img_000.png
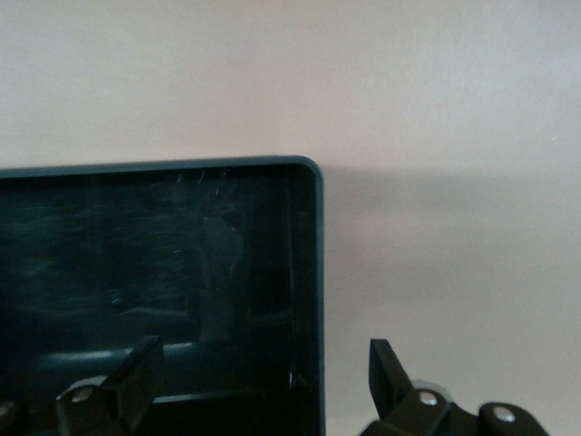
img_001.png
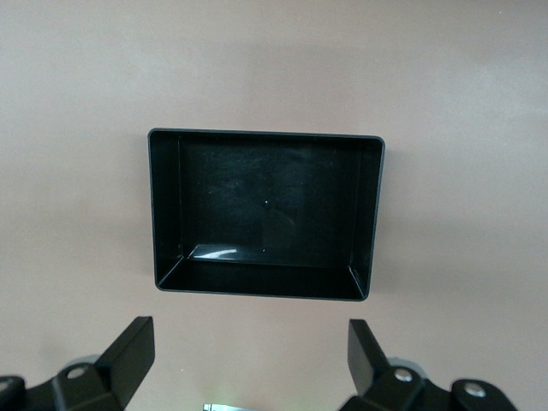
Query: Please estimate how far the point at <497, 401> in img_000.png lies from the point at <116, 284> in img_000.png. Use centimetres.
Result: ~39.5 cm
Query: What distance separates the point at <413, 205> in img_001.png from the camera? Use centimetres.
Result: ~55.0 cm
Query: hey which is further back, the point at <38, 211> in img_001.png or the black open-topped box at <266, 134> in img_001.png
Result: the point at <38, 211> in img_001.png
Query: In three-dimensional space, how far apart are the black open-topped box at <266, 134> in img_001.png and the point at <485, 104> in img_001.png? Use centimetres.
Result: ~34.5 cm
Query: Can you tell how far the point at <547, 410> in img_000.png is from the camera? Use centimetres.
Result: ~36.8 cm
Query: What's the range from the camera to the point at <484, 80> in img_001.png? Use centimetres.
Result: ~50.3 cm
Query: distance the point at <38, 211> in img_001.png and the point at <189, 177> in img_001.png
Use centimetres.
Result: ~28.5 cm
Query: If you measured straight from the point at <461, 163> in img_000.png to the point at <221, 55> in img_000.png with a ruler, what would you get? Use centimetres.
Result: ~20.9 cm
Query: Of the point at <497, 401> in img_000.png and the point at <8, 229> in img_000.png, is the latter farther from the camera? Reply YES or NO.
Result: NO
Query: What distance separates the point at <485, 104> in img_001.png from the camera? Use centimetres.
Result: ~51.0 cm
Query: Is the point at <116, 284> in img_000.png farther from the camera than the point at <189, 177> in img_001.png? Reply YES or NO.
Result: NO
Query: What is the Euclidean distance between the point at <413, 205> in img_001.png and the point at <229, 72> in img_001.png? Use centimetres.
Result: ~36.9 cm
